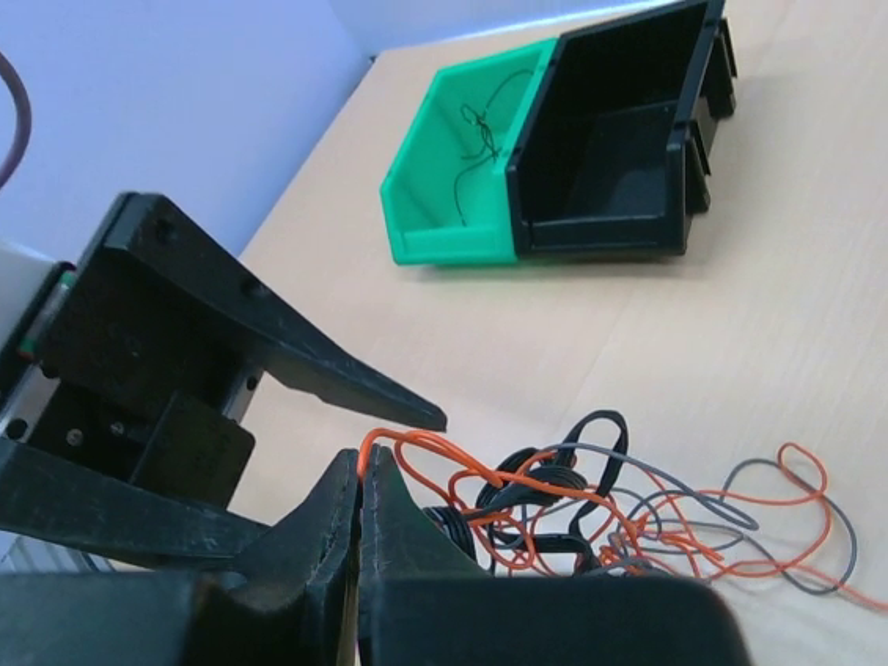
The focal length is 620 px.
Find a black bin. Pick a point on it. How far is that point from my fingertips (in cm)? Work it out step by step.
Where the fingertips would meet: at (366, 461), depth ≈ 14.9 cm
Black bin: at (607, 168), depth ≈ 49.2 cm
Ahead = object depth - fingertip depth = 49.2 - 14.9 = 34.3 cm
Right of the fingertips ≈ 18.0 cm
Down from the fingertips ≈ -18.9 cm
Straight-line distance = √(ahead² + right² + down²) = √(34.3² + 18.0² + (-18.9)²) = 43.1 cm
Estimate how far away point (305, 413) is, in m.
0.56
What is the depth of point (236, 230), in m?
0.81
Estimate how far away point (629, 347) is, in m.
0.41
